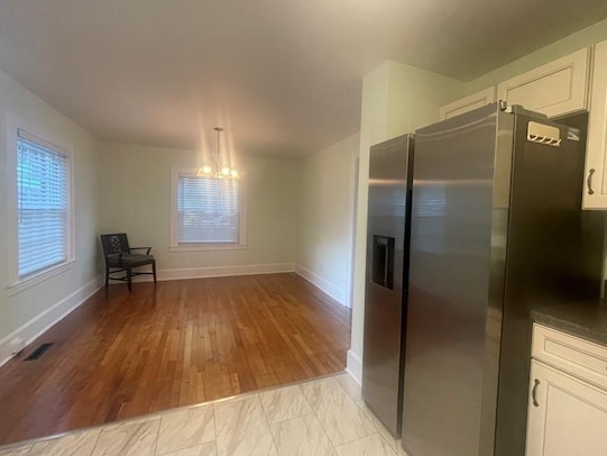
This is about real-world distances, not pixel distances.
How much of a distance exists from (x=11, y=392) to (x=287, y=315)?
2.36 meters

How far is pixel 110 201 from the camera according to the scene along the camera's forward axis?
16.3 ft

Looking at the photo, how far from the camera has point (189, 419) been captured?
1.89 meters

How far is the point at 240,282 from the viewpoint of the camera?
5230 millimetres

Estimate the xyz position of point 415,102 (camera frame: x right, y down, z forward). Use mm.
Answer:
(825, -911, 2020)

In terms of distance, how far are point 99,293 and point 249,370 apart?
10.8 ft

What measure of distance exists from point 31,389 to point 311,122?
3331 mm

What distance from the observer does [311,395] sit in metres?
2.09

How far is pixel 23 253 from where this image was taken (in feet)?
9.39

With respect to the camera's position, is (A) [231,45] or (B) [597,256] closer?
(B) [597,256]

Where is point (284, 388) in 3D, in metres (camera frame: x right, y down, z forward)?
(-0.13, 1.19, 2.19)

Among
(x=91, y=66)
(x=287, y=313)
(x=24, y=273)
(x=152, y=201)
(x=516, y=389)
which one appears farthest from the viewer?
(x=152, y=201)

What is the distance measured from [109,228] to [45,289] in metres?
1.96

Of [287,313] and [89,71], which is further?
[287,313]

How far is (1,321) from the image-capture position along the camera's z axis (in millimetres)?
2529

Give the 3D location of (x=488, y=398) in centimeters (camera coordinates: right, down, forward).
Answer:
(75, 68, 112)

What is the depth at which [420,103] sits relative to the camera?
2.03m

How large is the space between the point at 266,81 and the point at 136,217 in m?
3.90

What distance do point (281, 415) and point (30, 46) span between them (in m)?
2.92

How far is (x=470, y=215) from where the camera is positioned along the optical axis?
1158 millimetres

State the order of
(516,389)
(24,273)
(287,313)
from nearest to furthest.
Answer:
(516,389) → (24,273) → (287,313)

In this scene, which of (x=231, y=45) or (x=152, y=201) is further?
(x=152, y=201)

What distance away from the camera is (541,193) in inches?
44.6
